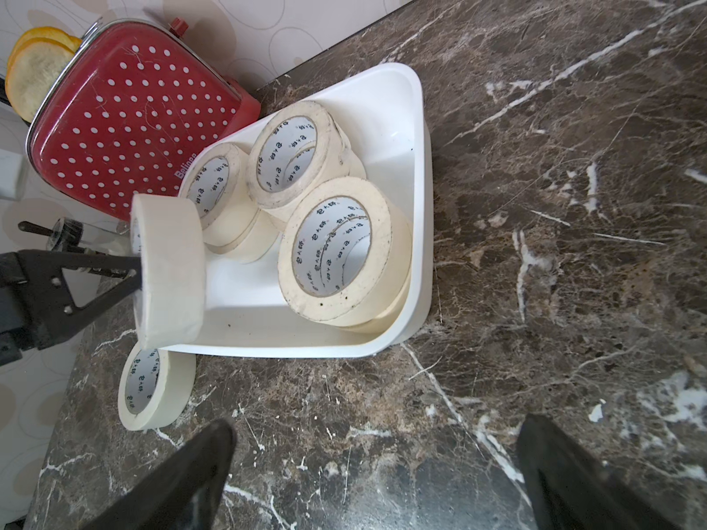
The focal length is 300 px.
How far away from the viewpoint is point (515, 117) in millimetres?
264

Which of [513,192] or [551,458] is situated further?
[513,192]

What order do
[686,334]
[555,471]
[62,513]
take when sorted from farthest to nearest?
[62,513]
[686,334]
[555,471]

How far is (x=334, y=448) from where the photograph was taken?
0.277 m

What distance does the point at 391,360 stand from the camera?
0.269 meters

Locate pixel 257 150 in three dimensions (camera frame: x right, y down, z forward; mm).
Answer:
(-103, -116, 332)

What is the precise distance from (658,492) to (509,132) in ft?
0.861

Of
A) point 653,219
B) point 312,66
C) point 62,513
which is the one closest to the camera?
point 653,219

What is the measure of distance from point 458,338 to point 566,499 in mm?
174

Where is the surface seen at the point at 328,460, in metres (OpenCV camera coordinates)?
(-0.022, 0.168, 0.277)

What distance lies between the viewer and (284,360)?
0.338m

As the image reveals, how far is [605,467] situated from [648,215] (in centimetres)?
16.0

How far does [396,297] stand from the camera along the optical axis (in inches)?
8.80

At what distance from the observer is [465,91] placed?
0.302 meters

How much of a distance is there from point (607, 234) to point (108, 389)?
0.712m

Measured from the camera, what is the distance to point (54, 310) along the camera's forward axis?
236 mm

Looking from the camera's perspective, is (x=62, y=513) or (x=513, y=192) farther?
(x=62, y=513)

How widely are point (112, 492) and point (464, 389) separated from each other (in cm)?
52.1

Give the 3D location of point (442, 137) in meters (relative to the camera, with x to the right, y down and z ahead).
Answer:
(0.095, -0.125, 0.303)

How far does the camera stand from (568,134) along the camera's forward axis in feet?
0.769

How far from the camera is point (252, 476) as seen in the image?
32.1 centimetres

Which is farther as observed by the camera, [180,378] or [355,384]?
[180,378]

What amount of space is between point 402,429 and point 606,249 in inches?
8.05
